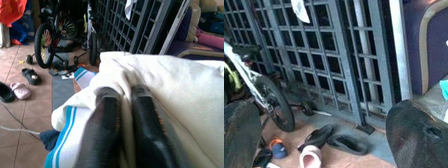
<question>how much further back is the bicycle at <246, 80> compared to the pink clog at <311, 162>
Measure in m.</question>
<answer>approximately 0.42 meters</answer>
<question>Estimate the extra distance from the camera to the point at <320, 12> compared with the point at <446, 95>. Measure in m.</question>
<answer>approximately 1.04 meters</answer>
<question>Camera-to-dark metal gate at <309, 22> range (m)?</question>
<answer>approximately 1.46 meters</answer>
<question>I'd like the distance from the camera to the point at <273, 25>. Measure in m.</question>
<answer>approximately 1.70 meters</answer>
